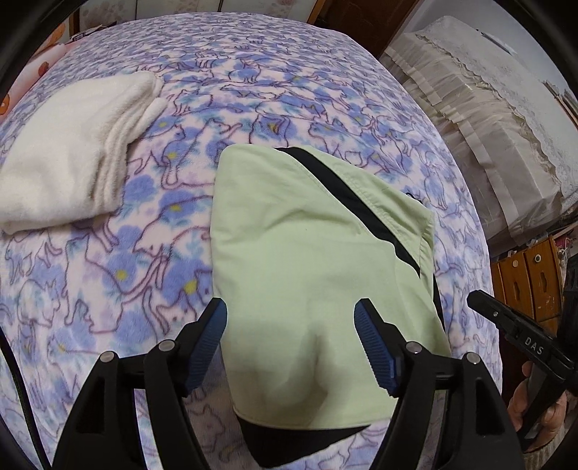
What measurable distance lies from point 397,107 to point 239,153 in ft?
1.712

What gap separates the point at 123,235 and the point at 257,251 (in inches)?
6.04

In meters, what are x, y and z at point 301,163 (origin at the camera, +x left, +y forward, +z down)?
(-0.016, 0.233, -0.089)

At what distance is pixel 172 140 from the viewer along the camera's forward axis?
24.9 centimetres

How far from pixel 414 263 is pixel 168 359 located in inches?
11.62

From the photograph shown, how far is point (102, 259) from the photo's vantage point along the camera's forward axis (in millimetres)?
177

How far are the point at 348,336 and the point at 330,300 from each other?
3.6cm

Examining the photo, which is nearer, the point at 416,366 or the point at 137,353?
the point at 416,366

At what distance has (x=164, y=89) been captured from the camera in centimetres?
28.7

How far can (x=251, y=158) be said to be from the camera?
21.1 centimetres

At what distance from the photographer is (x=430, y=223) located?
26.8 centimetres

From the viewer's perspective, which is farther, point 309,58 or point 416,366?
point 309,58

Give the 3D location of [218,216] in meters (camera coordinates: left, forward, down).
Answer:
(0.065, 0.200, -0.027)

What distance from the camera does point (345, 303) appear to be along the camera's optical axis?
0.634 feet

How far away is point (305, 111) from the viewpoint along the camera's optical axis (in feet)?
1.115

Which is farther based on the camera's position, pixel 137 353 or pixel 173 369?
pixel 137 353

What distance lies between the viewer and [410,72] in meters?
0.914

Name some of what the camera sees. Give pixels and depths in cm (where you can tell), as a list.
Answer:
- cat-print blanket (275, 94): 34.1 cm
- green garment (311, 260): 20.5 cm
- white towel (69, 152)
